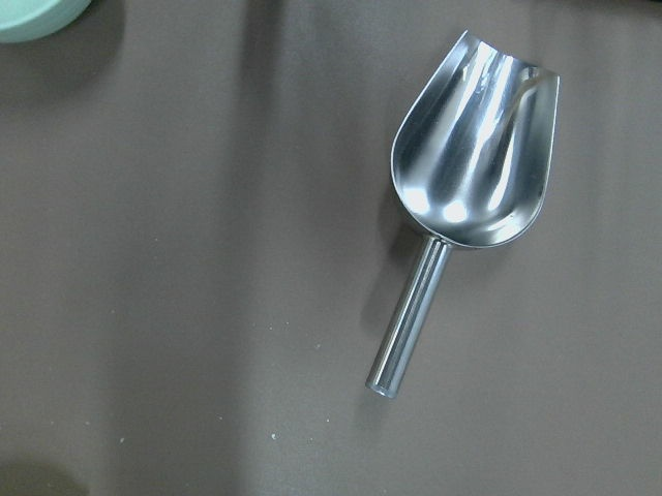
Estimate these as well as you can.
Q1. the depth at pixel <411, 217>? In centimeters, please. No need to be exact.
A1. 27 cm.

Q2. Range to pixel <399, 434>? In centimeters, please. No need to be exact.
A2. 32 cm.

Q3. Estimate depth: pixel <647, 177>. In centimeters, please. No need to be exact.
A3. 33 cm.

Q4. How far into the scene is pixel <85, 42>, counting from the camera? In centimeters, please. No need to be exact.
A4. 31 cm.

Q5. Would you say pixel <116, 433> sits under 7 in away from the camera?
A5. No.

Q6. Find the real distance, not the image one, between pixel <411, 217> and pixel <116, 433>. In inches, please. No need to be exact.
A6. 9 in.

